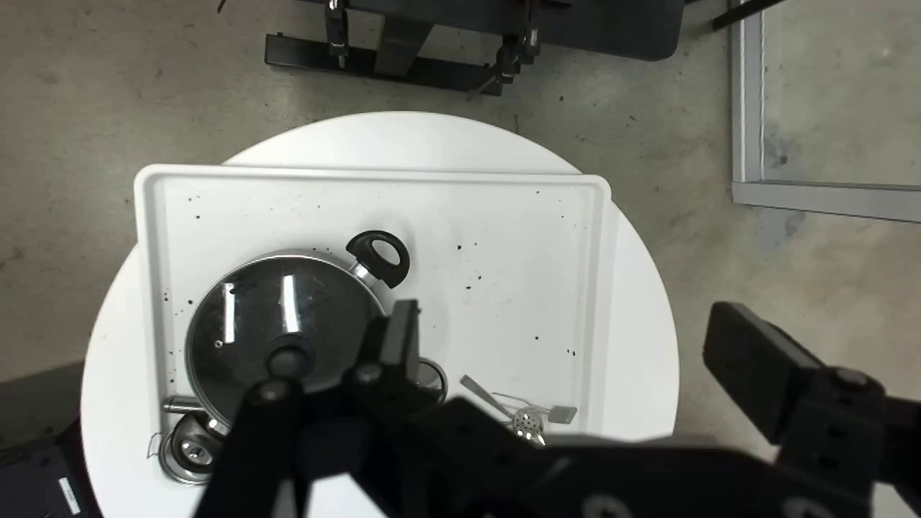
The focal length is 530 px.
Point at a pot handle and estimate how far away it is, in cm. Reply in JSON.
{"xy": [396, 272], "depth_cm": 66.8}
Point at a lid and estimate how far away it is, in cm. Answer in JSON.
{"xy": [252, 324], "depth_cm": 66.0}
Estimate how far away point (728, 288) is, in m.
1.865
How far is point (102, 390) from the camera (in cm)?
74.8
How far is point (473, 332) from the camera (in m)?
0.826
